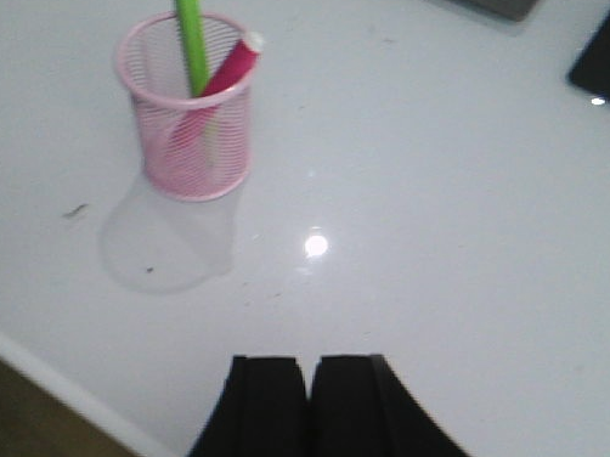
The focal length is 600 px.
For this image, determine the depth of pixel <167, 285>. [metres] Answer: 0.40 m
Identify whichever of pixel <161, 124> and pixel <515, 193> lies farther from the camera. Answer: pixel <515, 193>
What is the distance between the camera and pixel <163, 38>, in metres? Answer: 0.40 m
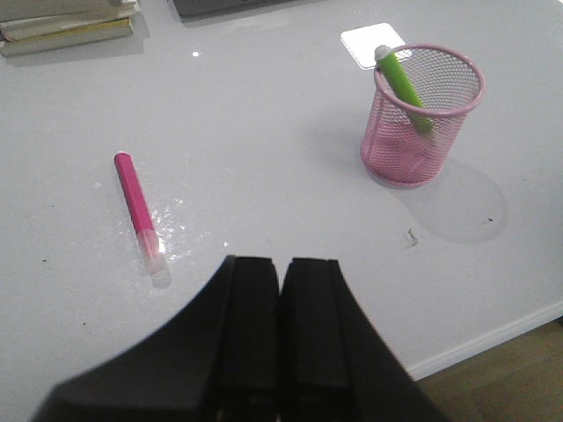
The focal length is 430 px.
For this image, determine the depth of pixel <379, 42>. [metres] Answer: 0.54 m
Identify whichever of pixel <486, 200> and pixel <259, 87> lies farther from the camera. Answer: pixel <259, 87>
What is the distance between the camera and pixel <129, 200>, in metres? Answer: 0.38 m
